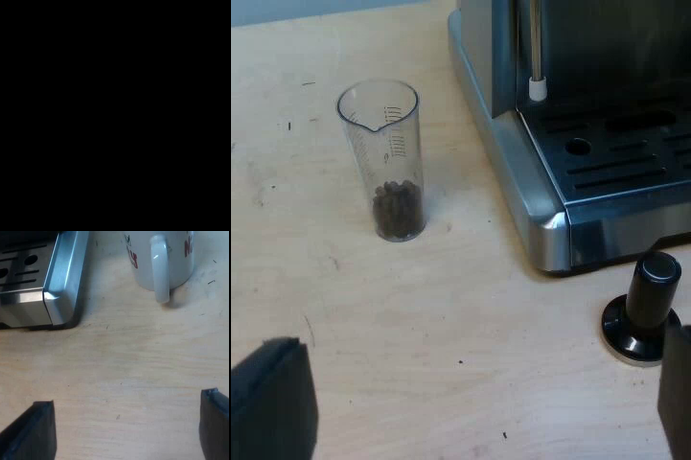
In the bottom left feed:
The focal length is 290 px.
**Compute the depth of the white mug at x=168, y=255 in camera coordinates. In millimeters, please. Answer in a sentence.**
The depth of the white mug at x=168, y=255 is 328 mm.

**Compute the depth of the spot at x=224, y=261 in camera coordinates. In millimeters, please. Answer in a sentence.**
The depth of the spot at x=224, y=261 is 381 mm.

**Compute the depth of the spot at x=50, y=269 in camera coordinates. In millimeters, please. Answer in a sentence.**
The depth of the spot at x=50, y=269 is 360 mm.

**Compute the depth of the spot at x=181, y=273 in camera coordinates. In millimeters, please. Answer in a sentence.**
The depth of the spot at x=181, y=273 is 361 mm.

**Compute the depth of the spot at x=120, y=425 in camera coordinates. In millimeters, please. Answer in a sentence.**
The depth of the spot at x=120, y=425 is 290 mm.

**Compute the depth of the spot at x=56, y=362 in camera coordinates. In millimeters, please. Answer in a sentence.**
The depth of the spot at x=56, y=362 is 352 mm.

